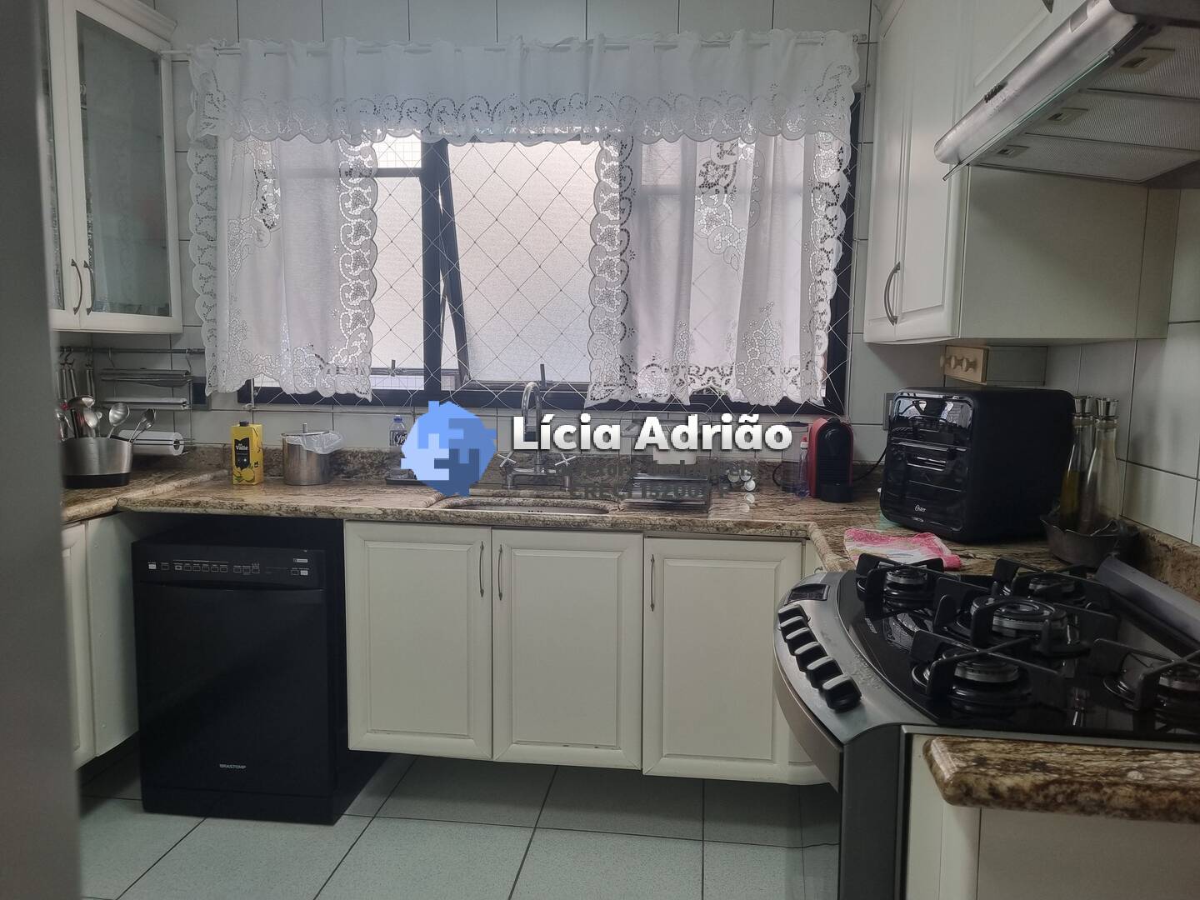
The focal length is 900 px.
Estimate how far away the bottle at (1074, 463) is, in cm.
207.6
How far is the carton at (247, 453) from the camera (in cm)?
311.9
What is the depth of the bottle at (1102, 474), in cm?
200.4
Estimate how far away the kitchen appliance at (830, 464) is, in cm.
285.6
